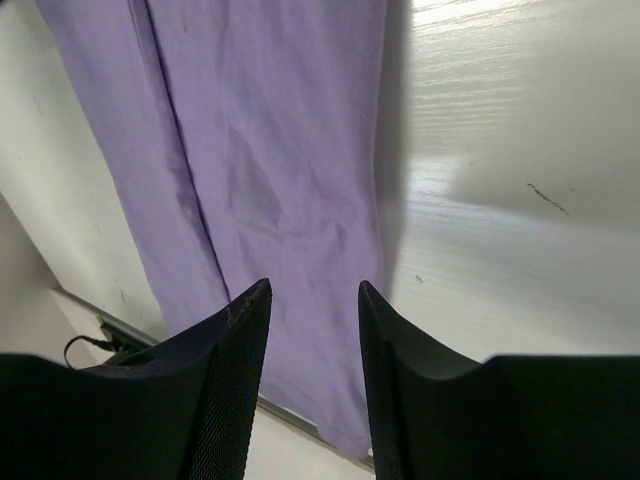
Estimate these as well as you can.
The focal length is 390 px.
[request] Quick one: depth of point 597,299 in millimeters? Return JSON.
[reply] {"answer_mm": 146}
[request] What's the z-distance of point 344,304 from the camera in millimeters? Return JSON.
[reply] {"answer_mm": 235}
[request] Under 20 millimeters from the camera, point 459,464? Return JSON.
[reply] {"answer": false}
[request] camera to point 611,217 distance pls
Give it in millimeters. Return JSON.
[reply] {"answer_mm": 129}
[request] If I'm looking through this camera, how far away is point 357,186 in millimeters? Return JSON.
[reply] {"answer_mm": 185}
